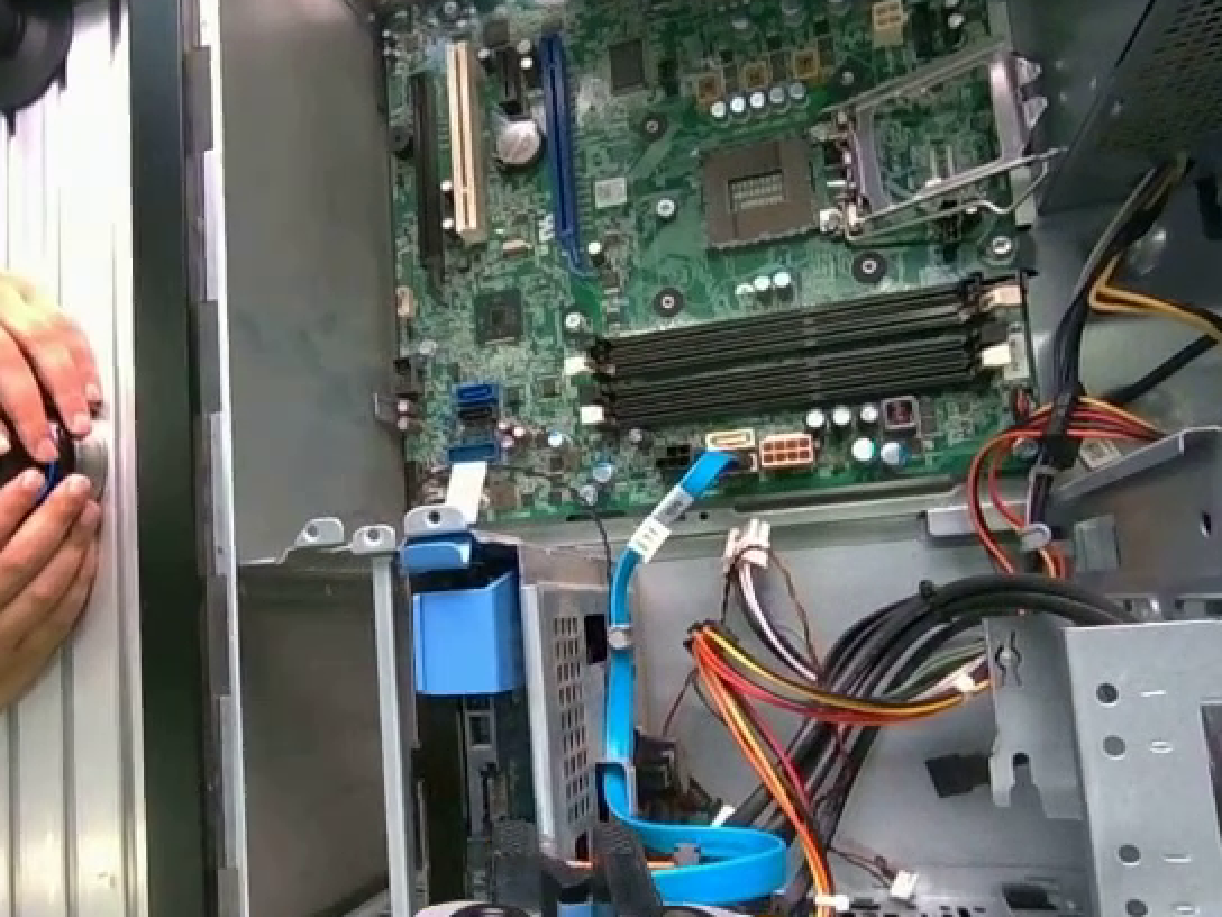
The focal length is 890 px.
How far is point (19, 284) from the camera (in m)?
0.463
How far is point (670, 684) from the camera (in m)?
0.352
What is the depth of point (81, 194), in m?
0.491
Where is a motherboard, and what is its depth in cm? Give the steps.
Position in the image: (706, 205)
Edge pixels: (396, 247), (1018, 247)
Apparent span = 1018 - 396 = 622 px
Actual span ≈ 24.8 cm
Depth = focal length · actual span / apparent span = 890 · 24.8 / 622 = 35.5 cm
